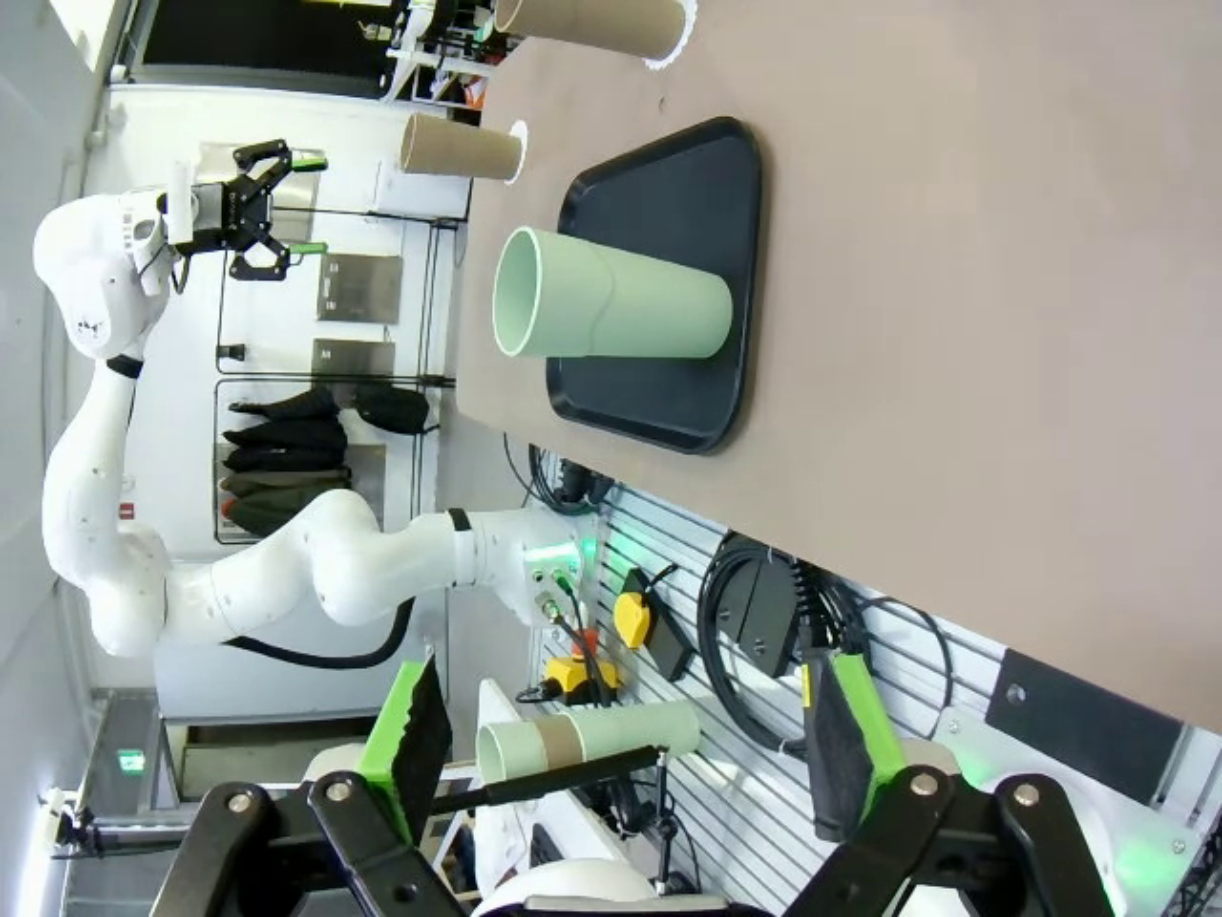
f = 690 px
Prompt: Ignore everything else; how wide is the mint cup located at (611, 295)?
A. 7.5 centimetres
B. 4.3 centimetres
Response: A

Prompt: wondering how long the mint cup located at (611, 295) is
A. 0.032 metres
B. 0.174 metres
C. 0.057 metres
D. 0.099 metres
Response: B

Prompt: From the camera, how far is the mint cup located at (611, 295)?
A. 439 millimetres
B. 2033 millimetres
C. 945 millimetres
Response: A

